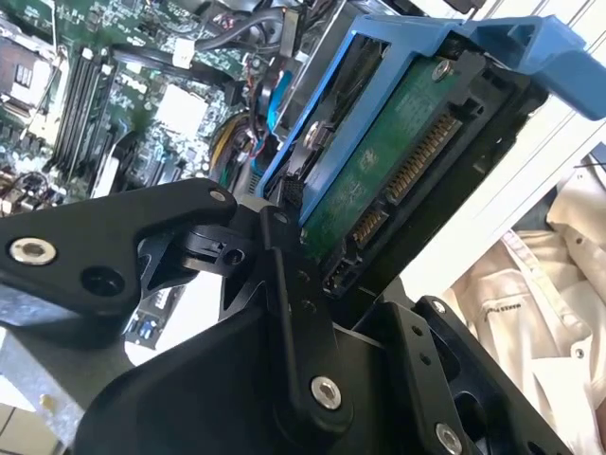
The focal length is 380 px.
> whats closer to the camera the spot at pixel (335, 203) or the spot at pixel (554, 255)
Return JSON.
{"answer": "spot at pixel (335, 203)"}
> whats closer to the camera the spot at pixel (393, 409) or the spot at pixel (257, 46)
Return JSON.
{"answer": "spot at pixel (393, 409)"}
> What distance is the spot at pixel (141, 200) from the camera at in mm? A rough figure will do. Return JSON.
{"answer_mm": 88}
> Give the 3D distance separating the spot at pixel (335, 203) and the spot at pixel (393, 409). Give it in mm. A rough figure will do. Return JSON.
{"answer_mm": 62}
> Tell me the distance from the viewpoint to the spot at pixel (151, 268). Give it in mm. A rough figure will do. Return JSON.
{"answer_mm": 93}
